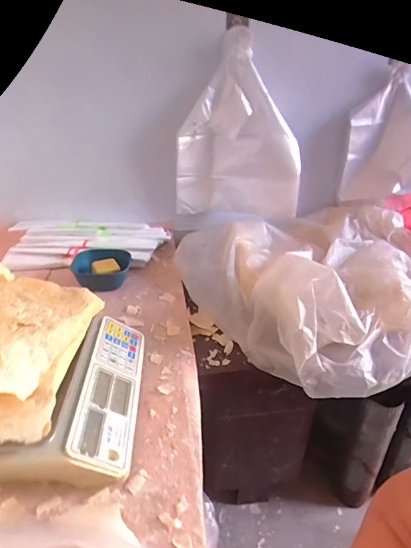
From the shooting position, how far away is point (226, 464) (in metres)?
1.153

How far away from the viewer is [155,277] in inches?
42.90

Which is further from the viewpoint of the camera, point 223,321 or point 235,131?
point 235,131

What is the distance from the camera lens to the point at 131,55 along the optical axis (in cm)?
106.5

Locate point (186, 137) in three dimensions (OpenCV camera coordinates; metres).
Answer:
(-0.057, -0.411, 1.139)

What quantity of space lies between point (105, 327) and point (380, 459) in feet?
3.269

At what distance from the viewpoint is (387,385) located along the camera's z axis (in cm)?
80.8

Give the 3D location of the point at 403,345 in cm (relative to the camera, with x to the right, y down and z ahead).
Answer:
(43.1, 15.5, 82.4)

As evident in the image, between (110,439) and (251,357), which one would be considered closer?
(110,439)

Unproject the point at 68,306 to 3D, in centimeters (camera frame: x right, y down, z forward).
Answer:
(-22.7, 5.4, 62.7)

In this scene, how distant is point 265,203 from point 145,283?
19.06 inches

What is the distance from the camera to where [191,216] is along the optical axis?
4.299 feet

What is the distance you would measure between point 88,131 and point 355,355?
3.396ft

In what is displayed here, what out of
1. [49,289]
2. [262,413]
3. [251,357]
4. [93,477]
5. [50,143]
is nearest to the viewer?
[93,477]

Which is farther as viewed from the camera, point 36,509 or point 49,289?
point 49,289

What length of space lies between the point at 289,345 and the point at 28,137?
1085 millimetres

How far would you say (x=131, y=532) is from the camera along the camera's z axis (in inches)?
18.77

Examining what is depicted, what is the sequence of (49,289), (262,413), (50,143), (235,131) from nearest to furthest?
(49,289) → (262,413) → (235,131) → (50,143)

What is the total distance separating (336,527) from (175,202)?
1.188 m

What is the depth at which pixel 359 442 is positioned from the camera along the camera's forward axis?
1.155 meters

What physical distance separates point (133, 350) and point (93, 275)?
0.312m

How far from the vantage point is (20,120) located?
123.1 cm

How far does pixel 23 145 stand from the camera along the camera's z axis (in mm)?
1276
